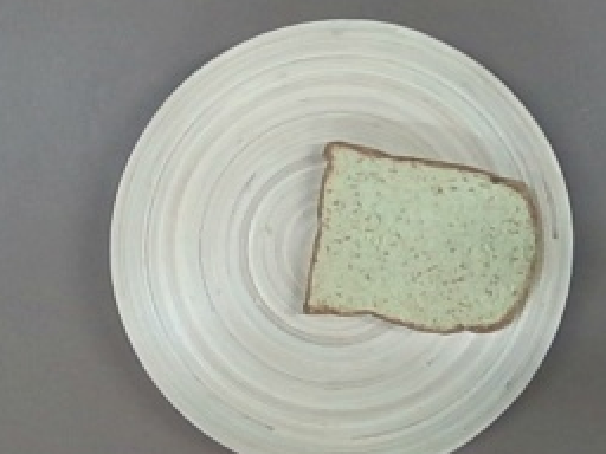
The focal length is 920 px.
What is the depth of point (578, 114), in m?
0.629
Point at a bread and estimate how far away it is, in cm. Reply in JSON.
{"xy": [429, 244], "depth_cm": 59.8}
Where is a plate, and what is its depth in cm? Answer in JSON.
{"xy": [313, 396], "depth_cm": 62.9}
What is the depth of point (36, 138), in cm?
65.1
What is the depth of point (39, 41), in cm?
64.6
